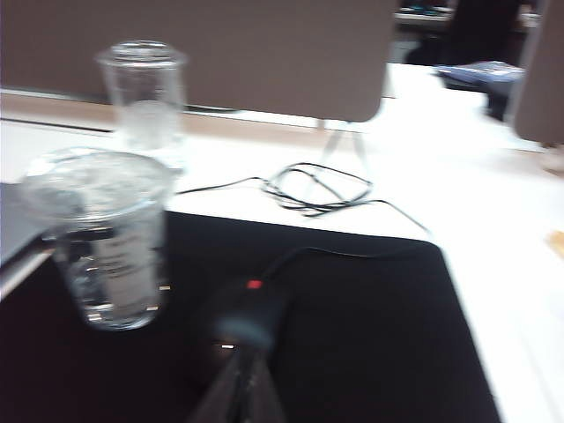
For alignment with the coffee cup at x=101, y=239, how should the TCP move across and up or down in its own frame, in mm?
104 millimeters left; 58 millimeters down.
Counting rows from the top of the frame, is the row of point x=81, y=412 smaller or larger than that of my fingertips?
Larger.
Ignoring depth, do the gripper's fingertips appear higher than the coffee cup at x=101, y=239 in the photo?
No.
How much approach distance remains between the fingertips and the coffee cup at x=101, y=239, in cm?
13.1 centimeters.
